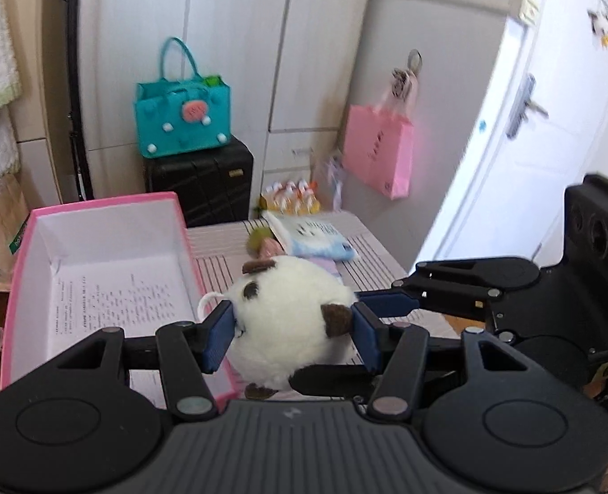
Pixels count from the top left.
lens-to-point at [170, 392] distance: 6.4 cm
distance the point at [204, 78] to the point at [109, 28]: 37.6 cm
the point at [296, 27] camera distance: 101.0 cm
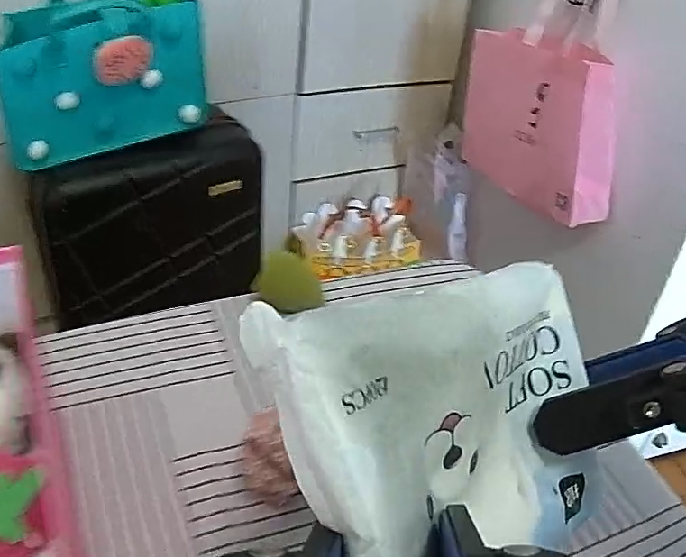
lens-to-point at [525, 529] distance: 17.8 cm
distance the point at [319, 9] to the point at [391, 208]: 44.9 cm
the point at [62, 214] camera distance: 88.3 cm
